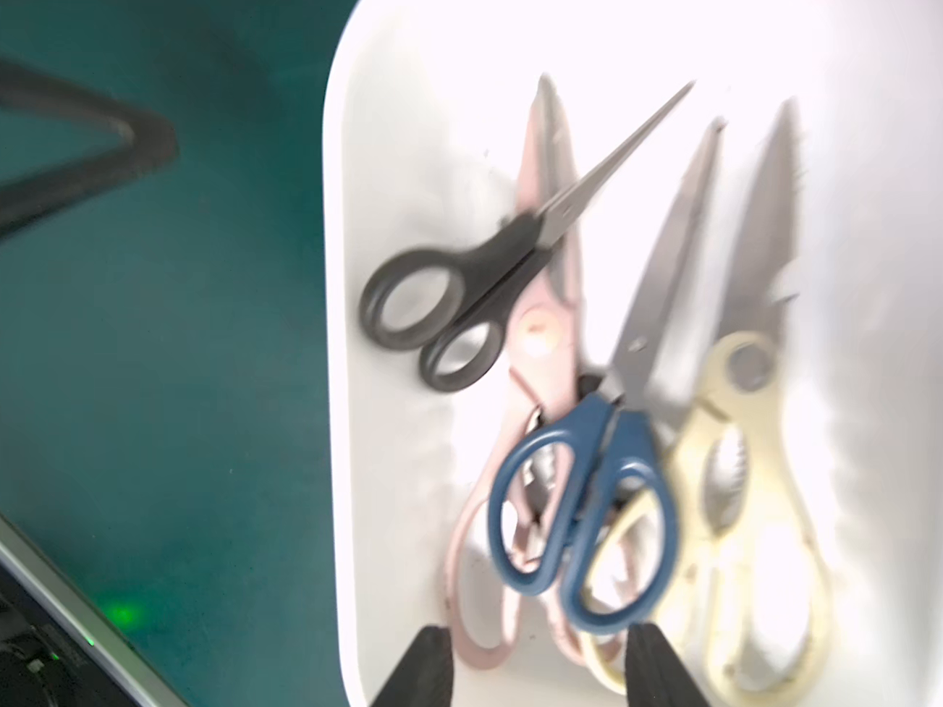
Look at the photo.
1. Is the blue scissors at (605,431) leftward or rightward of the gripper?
Right!
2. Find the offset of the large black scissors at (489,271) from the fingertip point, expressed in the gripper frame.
Approximately 0.4 inches left, 1.8 inches up and 4.2 inches forward.
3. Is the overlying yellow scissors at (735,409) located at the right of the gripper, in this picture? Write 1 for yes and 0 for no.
1
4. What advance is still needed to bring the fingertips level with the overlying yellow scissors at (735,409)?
3.3 inches more.
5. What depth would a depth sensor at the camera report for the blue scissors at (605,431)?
6.9 inches or so.
